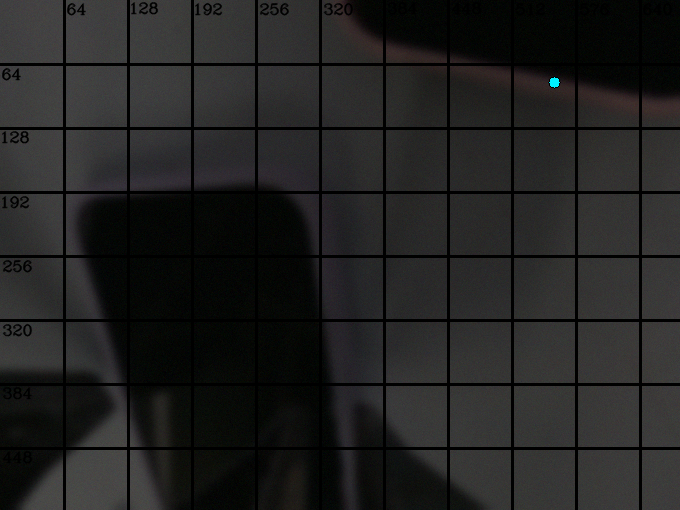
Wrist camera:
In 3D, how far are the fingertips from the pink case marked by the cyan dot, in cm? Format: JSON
{"value_cm": 8.8}
